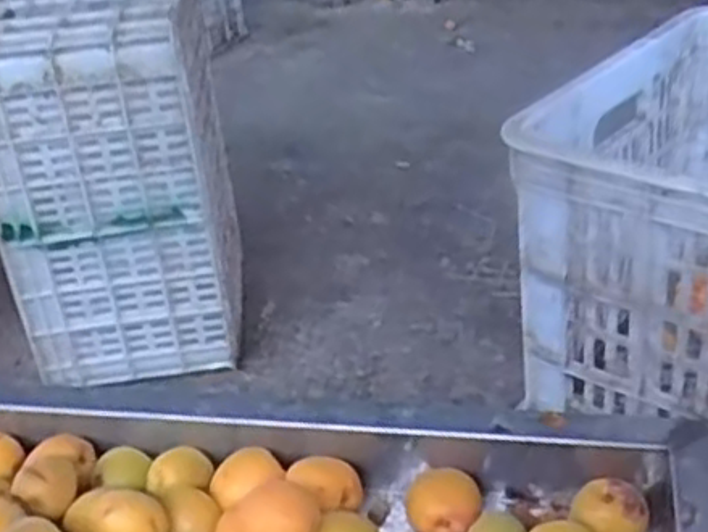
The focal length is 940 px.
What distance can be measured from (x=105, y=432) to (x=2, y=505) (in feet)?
0.339

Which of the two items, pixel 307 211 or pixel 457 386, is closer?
pixel 457 386

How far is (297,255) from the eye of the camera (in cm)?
158.3

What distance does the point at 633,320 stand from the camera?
673 millimetres

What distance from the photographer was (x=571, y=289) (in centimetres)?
68.9

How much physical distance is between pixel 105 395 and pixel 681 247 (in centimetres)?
94.5

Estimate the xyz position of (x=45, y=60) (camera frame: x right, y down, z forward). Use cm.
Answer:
(-34.2, -22.8, 104.4)

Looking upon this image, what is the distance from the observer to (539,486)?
22.27 inches

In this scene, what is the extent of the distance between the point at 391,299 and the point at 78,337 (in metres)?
0.478

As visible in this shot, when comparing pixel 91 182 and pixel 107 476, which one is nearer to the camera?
pixel 107 476

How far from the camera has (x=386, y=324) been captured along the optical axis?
4.656ft

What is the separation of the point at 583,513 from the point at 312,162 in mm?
1429

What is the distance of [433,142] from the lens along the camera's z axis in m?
1.865

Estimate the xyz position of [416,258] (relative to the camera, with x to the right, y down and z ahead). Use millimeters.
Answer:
(105, -12, 1572)

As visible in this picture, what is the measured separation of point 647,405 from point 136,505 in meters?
0.378

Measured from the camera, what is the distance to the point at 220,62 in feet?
7.290

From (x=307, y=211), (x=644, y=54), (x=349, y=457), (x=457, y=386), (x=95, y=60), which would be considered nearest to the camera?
(x=349, y=457)

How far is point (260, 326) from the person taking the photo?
143.8 cm

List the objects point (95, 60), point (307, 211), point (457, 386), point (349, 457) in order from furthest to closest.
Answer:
point (307, 211)
point (457, 386)
point (95, 60)
point (349, 457)

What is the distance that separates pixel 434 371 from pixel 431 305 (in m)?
0.160

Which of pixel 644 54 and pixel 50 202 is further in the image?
pixel 50 202

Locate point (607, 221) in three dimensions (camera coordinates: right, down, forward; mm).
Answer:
(172, -30, 637)

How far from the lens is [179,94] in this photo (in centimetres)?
107.5
